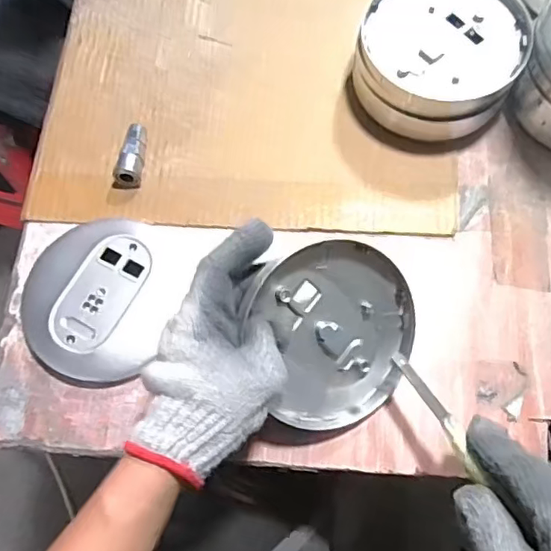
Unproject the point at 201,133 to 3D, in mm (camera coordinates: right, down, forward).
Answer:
(-68, -131, 512)

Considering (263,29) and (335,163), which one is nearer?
(335,163)

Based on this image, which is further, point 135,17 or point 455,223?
point 135,17

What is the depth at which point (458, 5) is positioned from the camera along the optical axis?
0.484 m

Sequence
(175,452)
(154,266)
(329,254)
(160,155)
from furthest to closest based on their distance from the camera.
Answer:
(160,155)
(154,266)
(329,254)
(175,452)

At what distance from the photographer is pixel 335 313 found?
0.413m

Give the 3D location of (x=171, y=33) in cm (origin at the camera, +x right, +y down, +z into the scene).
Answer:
(-10.2, -23.8, 54.6)

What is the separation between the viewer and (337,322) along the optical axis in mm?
414

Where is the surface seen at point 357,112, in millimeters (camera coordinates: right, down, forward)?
(74, -149, 507)

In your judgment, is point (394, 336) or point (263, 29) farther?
point (263, 29)

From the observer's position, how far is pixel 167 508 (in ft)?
1.107

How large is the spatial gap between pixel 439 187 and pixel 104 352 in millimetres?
309

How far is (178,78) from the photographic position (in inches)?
20.88

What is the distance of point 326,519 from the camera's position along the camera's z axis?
1006mm

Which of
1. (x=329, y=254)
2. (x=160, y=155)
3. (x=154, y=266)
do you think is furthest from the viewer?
(x=160, y=155)

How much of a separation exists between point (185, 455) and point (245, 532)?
198mm

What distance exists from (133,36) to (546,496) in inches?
20.30

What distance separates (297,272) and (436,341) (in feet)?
0.433

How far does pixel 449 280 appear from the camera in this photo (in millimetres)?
456

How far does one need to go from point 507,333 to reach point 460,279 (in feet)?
0.182

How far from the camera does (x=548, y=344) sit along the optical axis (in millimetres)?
438

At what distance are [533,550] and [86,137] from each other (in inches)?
18.27

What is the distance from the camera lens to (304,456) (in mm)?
416
